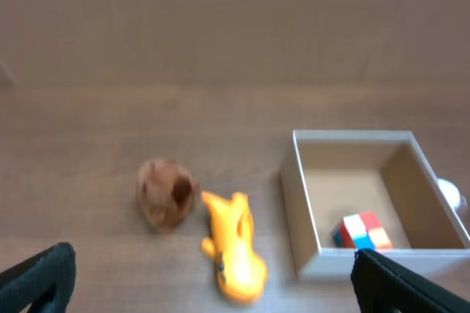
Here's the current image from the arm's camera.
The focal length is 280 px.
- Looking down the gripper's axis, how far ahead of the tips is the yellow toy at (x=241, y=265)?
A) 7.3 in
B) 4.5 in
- A)
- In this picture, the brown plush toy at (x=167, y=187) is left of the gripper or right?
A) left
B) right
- A)
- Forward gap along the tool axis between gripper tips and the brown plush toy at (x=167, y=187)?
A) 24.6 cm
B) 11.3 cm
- A)
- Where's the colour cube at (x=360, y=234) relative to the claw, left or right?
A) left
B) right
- B)
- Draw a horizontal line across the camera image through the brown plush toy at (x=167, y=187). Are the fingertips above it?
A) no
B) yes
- A)
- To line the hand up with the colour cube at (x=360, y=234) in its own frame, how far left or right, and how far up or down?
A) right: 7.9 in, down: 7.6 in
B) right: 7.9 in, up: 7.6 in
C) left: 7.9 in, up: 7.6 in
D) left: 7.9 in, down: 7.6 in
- A)
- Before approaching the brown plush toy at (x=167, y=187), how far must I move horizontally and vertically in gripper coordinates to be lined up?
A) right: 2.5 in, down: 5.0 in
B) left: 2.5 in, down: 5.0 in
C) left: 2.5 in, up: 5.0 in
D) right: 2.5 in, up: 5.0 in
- B)
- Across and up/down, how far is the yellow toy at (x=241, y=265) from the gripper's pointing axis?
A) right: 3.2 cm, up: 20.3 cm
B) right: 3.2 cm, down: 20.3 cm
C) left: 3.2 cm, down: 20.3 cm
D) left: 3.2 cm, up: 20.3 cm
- B)
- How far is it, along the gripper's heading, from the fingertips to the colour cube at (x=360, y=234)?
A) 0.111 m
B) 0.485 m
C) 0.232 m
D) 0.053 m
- C)
